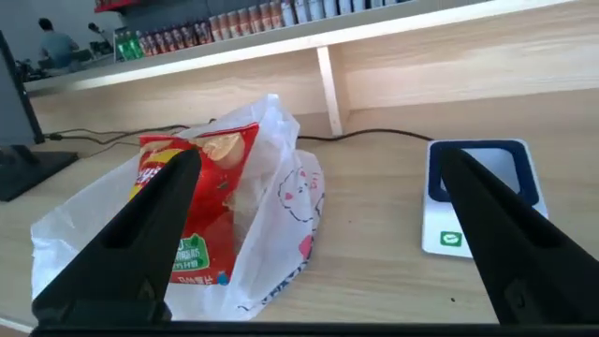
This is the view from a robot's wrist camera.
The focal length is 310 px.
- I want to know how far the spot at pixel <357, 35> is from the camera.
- 46.3 cm
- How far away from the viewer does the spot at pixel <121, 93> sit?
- 76.3 cm
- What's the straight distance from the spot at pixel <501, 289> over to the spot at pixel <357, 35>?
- 44.9 cm
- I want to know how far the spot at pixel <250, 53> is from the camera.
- 52.3 cm
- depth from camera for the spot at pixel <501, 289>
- 8.1 cm
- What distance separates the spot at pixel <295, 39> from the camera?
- 49.0 cm
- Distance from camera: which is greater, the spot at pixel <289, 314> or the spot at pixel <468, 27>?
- The spot at pixel <468, 27>
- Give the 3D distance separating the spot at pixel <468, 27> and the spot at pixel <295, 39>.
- 27.7 cm
